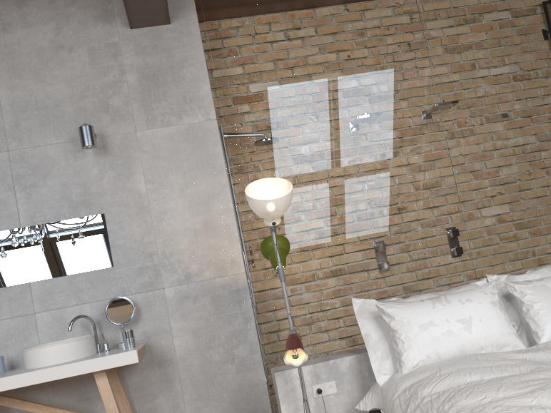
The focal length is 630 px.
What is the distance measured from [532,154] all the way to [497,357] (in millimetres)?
1652

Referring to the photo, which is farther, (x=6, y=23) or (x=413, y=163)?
(x=6, y=23)

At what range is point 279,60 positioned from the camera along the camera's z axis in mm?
4067

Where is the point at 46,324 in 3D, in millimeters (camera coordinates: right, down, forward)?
(-1541, 795, 4317)

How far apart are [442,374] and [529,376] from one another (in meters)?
0.47

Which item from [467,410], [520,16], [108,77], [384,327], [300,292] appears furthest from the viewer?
[108,77]

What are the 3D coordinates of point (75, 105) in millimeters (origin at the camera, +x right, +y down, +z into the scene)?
(-1405, -706, 4528)

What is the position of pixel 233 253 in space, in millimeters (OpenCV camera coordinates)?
(-296, 336, 4513)

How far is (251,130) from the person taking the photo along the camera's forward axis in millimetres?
3992

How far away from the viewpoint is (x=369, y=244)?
3.98 meters

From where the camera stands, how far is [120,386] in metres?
4.24

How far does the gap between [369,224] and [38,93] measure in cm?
248

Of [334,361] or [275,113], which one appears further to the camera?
[275,113]

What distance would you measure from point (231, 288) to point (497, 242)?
184 cm

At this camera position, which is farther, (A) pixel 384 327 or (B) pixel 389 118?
(B) pixel 389 118

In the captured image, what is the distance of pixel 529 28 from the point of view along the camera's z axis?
4.29m

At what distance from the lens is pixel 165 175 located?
14.9 ft

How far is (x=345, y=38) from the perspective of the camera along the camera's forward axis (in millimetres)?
4138

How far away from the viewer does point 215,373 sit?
14.4 ft

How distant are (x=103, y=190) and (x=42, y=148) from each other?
0.51m

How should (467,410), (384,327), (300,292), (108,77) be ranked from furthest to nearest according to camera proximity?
(108,77), (300,292), (384,327), (467,410)

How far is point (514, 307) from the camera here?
143 inches

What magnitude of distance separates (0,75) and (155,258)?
1661 mm
